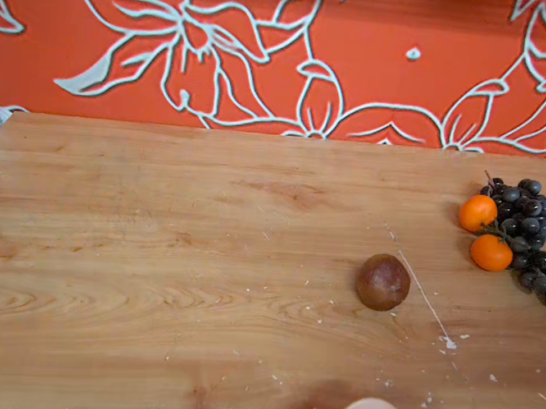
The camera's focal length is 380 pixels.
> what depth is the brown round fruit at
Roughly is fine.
I'd say 36 centimetres.
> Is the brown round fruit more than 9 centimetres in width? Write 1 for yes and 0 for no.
0
